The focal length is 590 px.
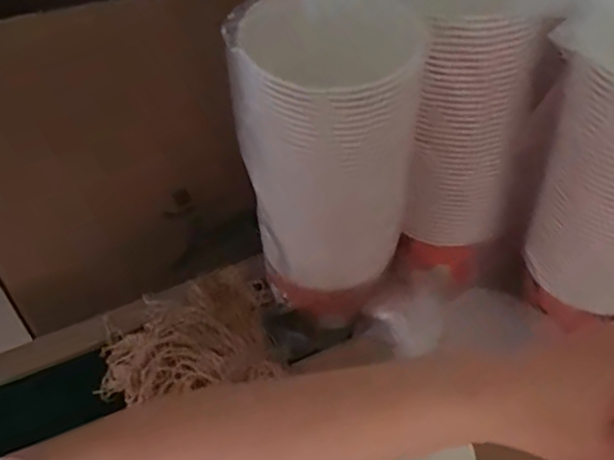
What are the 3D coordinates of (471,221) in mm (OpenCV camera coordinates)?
(195, -11, 684)

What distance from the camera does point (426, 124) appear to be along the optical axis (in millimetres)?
572

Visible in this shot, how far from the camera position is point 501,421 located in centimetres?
29.7

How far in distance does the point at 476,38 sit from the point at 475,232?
26.3 cm

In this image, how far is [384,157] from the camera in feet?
1.92

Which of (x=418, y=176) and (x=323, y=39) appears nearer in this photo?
(x=323, y=39)

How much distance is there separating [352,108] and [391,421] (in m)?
0.28

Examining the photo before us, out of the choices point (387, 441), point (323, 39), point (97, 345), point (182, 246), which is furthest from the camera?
point (182, 246)

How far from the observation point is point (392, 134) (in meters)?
0.56

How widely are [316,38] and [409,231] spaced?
0.885ft

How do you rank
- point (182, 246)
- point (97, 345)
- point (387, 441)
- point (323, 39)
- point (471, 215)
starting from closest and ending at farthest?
point (387, 441)
point (323, 39)
point (471, 215)
point (97, 345)
point (182, 246)

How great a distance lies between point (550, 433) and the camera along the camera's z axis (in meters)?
0.29

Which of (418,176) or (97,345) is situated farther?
(97,345)

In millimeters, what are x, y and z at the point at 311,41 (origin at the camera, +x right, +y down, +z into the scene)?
(4, -164, 501)

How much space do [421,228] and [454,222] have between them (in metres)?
0.04

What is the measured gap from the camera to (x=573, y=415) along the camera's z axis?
11.11 inches

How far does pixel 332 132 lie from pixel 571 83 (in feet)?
0.72

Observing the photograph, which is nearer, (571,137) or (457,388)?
(457,388)

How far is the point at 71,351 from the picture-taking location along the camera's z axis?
0.81m

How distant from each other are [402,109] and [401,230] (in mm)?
177

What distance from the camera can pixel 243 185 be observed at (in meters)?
0.93

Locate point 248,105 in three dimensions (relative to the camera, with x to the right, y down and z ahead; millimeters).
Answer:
(-49, -106, 494)

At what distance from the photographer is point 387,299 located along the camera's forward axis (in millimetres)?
737
